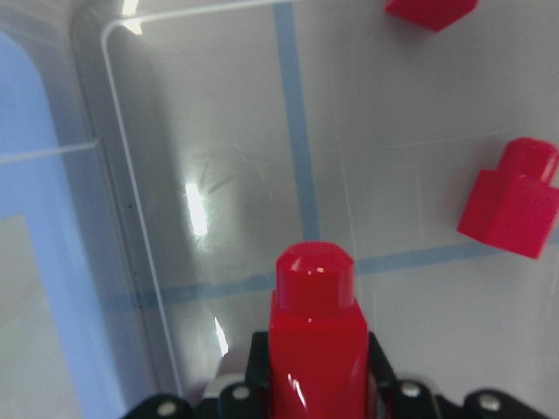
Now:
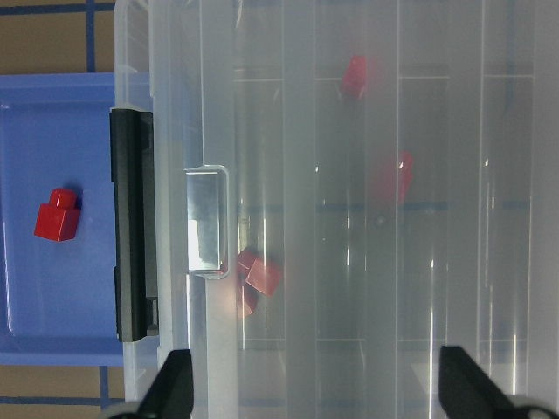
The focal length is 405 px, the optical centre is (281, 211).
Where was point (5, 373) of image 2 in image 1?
out of view
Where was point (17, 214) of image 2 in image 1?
out of view
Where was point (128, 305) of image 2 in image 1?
out of view
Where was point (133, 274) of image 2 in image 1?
out of view
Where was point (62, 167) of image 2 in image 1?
out of view
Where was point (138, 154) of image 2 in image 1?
out of view
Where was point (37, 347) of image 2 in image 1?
out of view
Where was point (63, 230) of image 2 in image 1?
out of view
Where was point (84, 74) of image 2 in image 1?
out of view
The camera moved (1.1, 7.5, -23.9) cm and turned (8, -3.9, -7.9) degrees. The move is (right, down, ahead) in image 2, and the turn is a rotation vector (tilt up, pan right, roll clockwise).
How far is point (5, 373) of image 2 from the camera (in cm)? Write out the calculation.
Match in image 1: out of view, so can't triangulate
Depth ≈ 49.2 cm
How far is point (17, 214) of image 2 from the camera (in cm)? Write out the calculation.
Match in image 1: out of view, so can't triangulate
Depth ≈ 47.7 cm
